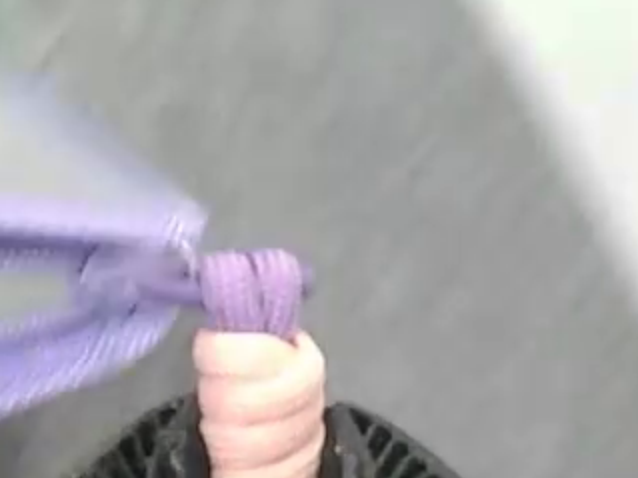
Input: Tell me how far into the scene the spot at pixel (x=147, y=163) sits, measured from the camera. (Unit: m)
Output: About 0.379 m
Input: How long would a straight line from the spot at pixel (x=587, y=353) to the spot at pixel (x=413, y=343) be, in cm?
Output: About 10.0 cm
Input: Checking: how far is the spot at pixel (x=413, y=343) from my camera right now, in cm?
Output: About 40.6 cm
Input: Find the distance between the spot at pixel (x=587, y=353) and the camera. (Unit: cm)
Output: About 44.9 cm
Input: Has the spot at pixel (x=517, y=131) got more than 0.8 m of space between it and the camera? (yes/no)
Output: No
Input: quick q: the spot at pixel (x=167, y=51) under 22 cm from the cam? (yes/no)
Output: No
